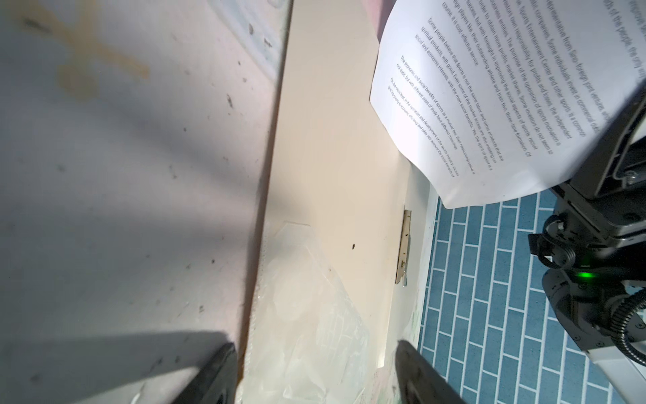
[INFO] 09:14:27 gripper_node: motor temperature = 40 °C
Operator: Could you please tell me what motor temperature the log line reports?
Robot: The log line reports a motor temperature of 40 °C.
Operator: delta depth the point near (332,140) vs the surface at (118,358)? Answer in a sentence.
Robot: The point near (332,140) is farther by 8.0 cm.
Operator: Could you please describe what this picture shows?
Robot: A wrist or gripper camera looks over a pale, speckled surface and a cream-coloured panel with clear plastic on it, with a printed sheet of paper, dark mechanical equipment with a green light, and blue tiles on the right.
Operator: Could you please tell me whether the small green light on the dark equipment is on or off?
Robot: It is on.
